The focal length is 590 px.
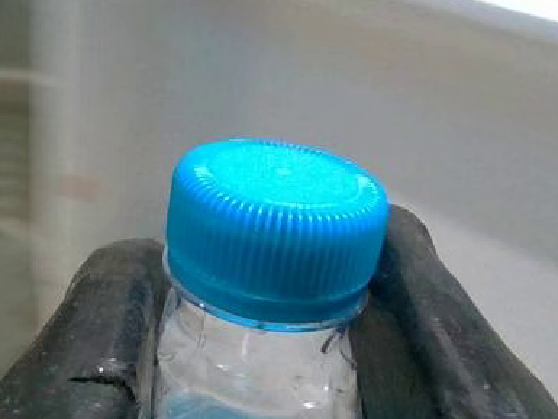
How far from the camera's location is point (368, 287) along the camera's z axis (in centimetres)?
8.0

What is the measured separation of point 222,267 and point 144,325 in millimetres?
12

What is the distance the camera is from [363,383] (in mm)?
82

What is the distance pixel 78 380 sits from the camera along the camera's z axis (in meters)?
0.058

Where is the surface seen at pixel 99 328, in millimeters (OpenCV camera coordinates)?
(-20, 13, 64)

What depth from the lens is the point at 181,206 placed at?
0.074 metres

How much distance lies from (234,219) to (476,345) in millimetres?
30

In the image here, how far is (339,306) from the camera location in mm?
74

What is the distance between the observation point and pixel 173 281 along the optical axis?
0.252 feet

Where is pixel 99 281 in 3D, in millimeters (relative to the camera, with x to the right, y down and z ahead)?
(-23, 9, 72)

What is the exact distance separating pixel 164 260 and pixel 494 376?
0.140 ft

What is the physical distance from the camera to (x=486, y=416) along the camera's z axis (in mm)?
61

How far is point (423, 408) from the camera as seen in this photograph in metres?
0.065

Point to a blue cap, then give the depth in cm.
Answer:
[277,226], 6.7 cm

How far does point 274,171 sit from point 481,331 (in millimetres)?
31
